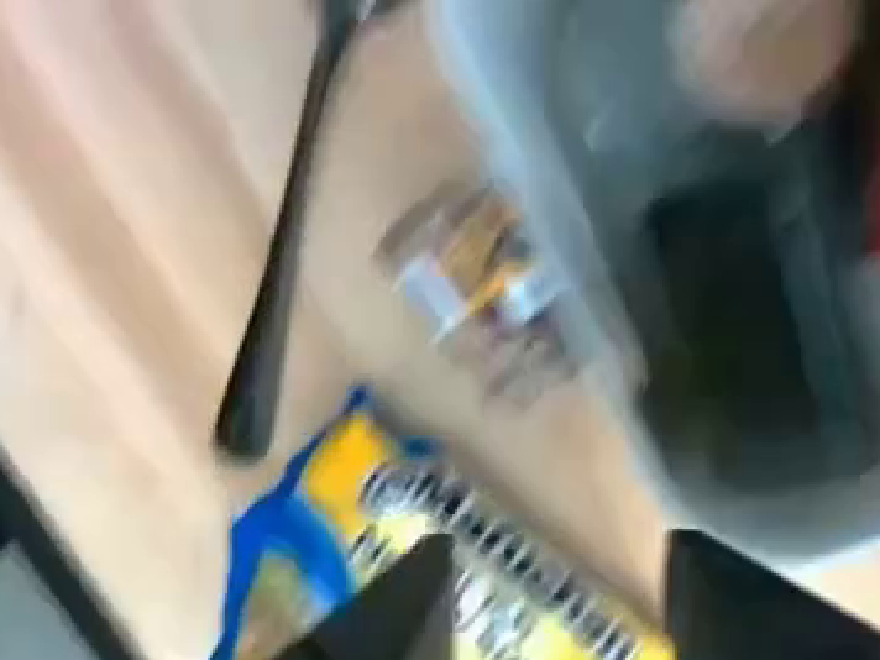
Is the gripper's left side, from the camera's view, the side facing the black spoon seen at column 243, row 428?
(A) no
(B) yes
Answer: (B)
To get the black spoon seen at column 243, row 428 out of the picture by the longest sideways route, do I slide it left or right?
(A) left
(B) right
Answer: (B)
